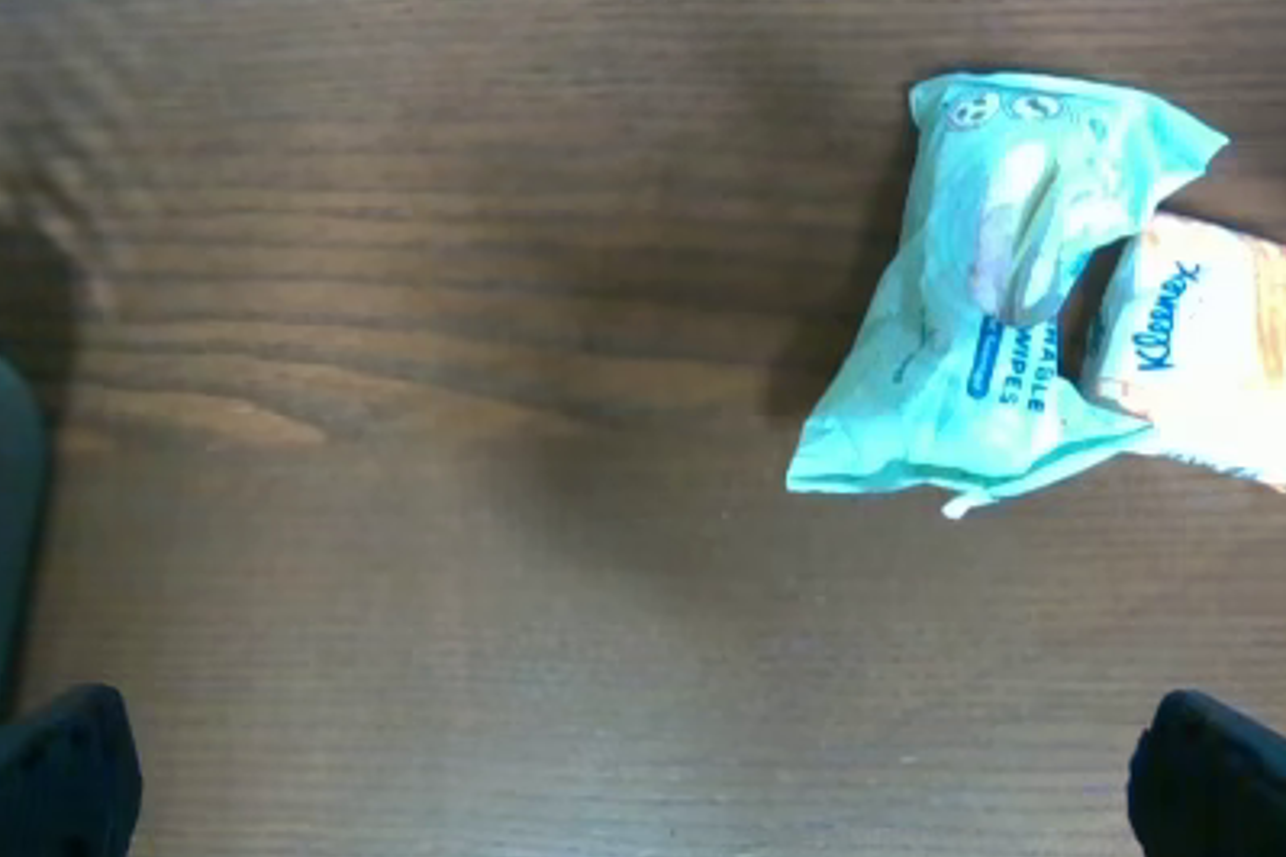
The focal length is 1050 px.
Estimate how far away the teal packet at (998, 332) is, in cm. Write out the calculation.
Actual size ≈ 10.9 cm
Edge pixels: (952, 514), (1064, 80)
Size in pixels = sqrt((1064 - 952)^2 + (514 - 80)^2) = 448 px
Distance from the camera = focal length * actual size / size in pixels = 1050 * 10.9 / 448 = 25.5 cm
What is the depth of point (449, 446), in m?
0.278
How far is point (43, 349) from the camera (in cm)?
29.5
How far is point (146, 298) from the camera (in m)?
0.296
